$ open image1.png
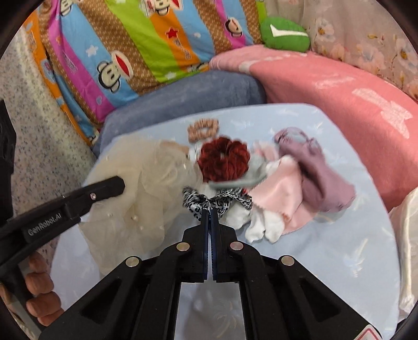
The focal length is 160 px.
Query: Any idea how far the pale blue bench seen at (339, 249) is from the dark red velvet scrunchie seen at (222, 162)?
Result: 7.3 inches
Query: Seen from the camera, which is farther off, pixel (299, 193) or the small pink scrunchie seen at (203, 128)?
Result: the small pink scrunchie seen at (203, 128)
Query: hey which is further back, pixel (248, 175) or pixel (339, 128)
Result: pixel (339, 128)
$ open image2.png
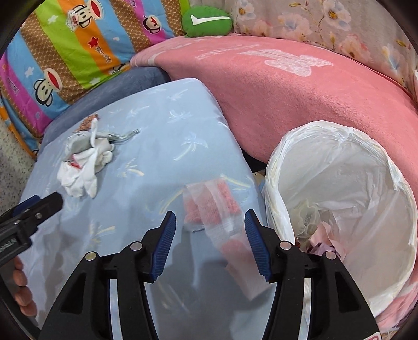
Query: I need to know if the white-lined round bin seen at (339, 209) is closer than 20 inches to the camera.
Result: yes
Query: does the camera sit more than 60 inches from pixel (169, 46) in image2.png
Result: no
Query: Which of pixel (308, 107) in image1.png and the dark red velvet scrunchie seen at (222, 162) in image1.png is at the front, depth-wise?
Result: the dark red velvet scrunchie seen at (222, 162) in image1.png
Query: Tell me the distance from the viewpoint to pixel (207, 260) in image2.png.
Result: 4.8 inches
